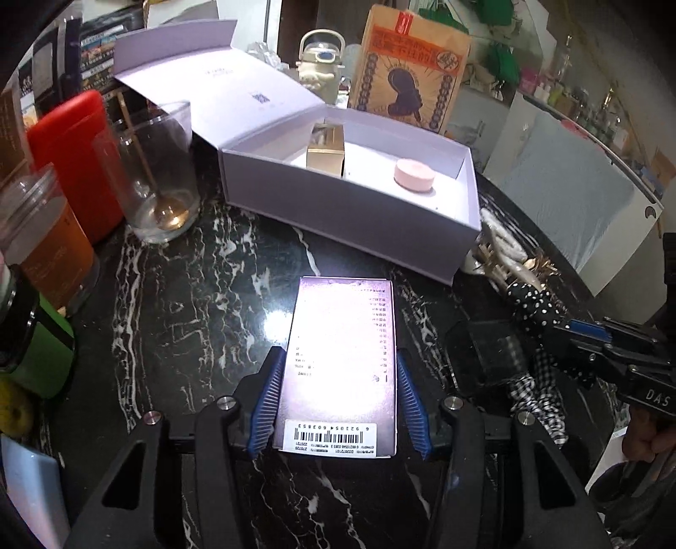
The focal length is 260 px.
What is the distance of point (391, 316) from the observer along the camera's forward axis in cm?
12.4

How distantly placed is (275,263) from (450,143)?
28.9 centimetres

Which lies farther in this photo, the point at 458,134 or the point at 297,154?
the point at 458,134

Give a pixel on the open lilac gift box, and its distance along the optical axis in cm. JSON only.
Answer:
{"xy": [350, 211], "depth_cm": 18.9}

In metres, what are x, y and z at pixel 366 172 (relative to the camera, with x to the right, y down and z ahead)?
(0.036, -0.137, 0.293)

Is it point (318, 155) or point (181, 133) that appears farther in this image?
point (318, 155)

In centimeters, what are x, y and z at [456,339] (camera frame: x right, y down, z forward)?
(7.2, 3.3, 14.3)

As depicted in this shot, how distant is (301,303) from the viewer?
0.13 metres

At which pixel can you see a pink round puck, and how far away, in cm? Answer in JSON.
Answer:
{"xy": [414, 173], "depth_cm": 26.8}

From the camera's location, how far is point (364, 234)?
0.655 feet

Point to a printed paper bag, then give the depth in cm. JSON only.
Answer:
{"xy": [407, 72], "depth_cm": 26.6}

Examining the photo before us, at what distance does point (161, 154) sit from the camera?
0.14 metres

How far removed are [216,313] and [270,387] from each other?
0.299 feet

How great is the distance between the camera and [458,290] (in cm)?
19.9

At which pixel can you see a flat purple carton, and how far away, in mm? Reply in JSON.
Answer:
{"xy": [344, 359], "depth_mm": 110}

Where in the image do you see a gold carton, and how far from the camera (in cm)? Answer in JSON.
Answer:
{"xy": [327, 152], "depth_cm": 22.1}

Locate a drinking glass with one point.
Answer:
[156, 173]

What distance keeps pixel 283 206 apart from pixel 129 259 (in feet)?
0.49

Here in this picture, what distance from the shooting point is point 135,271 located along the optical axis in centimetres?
16.9

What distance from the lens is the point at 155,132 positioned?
0.12 metres

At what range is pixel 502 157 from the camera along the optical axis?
51.91 inches

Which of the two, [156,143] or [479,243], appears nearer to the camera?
[156,143]

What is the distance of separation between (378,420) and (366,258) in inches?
5.35
